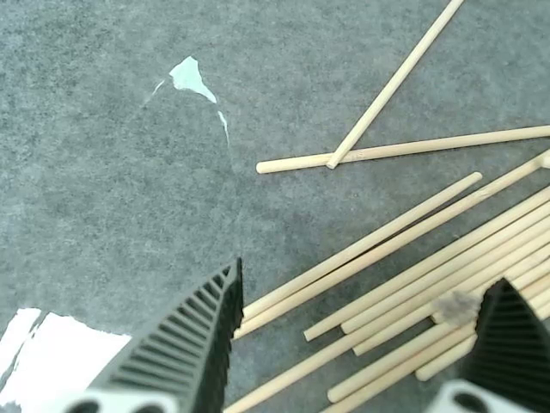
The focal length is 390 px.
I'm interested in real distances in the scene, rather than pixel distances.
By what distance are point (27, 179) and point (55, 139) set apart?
0.067 feet

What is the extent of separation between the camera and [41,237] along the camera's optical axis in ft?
0.546

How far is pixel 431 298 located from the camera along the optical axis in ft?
0.584

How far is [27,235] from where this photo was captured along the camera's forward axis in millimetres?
166

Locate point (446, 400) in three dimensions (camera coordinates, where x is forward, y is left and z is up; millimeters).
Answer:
(70, -32, -35)

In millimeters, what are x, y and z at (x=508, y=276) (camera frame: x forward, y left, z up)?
(183, -112, -34)

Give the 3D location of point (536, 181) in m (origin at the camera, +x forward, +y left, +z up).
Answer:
(0.190, -0.130, 0.010)

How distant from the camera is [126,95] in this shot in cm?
17.2

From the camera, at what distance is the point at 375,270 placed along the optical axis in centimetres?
17.9

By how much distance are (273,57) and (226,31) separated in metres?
0.024

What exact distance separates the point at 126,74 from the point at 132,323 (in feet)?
0.355

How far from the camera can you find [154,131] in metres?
0.171

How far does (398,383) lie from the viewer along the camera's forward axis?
0.568 ft

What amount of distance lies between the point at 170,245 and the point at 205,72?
0.255 feet

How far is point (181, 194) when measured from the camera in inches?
6.71

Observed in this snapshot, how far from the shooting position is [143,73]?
0.567 feet

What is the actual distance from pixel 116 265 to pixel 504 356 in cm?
14.4

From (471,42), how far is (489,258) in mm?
103
